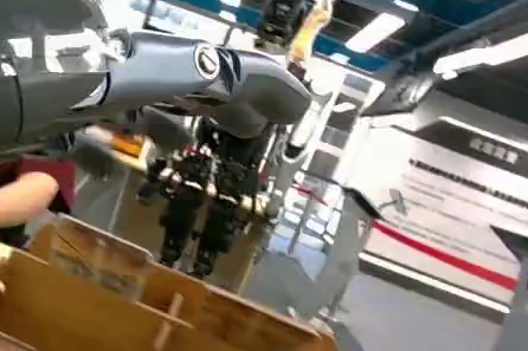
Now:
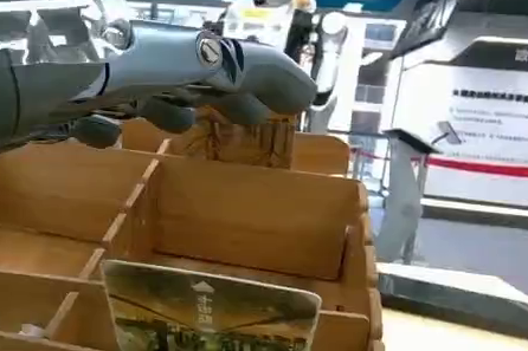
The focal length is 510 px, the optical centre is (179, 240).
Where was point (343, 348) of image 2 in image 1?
out of view
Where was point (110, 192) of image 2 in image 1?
[116, 337]
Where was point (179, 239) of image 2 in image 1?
out of view
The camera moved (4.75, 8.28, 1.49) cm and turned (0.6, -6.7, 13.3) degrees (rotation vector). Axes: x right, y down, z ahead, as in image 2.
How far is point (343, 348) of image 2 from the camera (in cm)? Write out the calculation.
Match in image 1: out of view, so can't triangulate
Depth by eye ≈ 15.8 cm
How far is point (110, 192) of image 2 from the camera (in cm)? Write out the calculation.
Match in image 1: (116, 337)
Lens distortion: small
Corrected for the turn = (116, 337) rotated by (-0.6, 6.7, -13.3) degrees = (200, 347)
Disparity in y = 347 - 192 = 155 px
Pixels from centre = 347 - 240 = 107 px
Depth = (focal length * move down - pixels from centre * move ahead) / disparity = (510 * 8.28 - 107 * 1.49) / 155 = (4222.8 - 159.43) / 155 = 4063.37 / 155 = 26.2 cm
